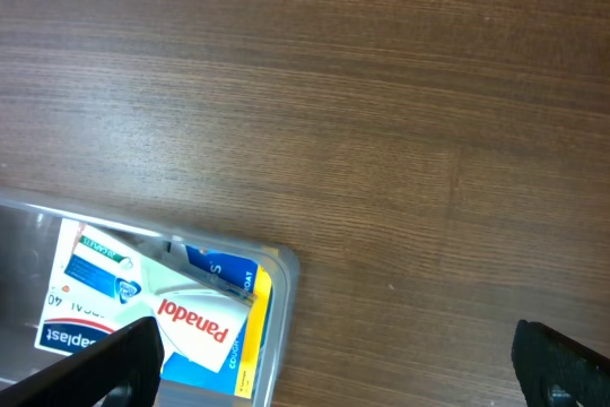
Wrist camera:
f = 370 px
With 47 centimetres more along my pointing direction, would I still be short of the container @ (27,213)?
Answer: no
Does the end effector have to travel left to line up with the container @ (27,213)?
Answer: yes
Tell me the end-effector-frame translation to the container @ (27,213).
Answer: 27.4 centimetres to the left, then 6.6 centimetres down, then 20.4 centimetres forward
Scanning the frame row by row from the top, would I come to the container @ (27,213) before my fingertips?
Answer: yes
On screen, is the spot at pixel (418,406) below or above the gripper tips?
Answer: below
